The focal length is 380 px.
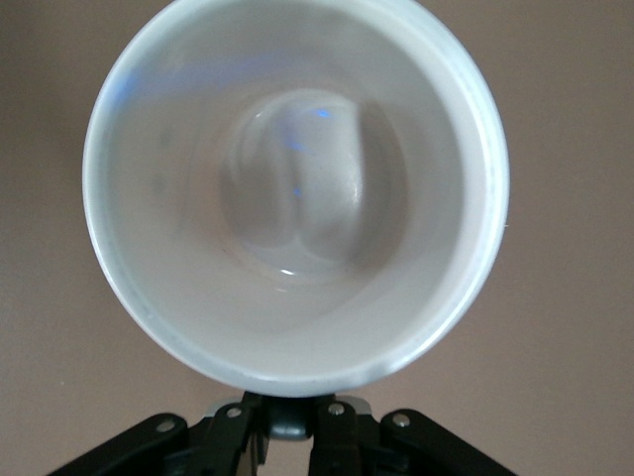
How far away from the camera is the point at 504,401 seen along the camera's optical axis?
0.226 metres

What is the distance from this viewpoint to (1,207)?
19.1cm

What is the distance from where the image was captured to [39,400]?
20.6cm

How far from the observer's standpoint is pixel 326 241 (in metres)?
0.167

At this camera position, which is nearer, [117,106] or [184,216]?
[117,106]

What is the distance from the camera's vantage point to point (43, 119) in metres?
0.186

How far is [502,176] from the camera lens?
9.3cm

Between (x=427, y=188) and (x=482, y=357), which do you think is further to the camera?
(x=482, y=357)

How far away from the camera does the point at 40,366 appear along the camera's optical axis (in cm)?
20.3

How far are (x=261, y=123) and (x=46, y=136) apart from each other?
0.116 m

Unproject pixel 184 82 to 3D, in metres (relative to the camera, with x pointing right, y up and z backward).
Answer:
(-0.038, 0.045, -0.109)

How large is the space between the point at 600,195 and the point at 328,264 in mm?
165

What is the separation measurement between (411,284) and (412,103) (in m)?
0.055

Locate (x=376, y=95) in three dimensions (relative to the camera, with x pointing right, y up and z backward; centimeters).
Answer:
(2.1, 5.2, -13.8)

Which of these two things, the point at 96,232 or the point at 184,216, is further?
the point at 184,216

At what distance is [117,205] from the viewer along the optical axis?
9.8 centimetres

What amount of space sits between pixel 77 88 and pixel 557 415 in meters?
0.321

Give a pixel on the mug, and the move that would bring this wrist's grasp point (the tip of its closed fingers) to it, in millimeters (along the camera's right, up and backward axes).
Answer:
[298, 192], offset (2, 80, 0)
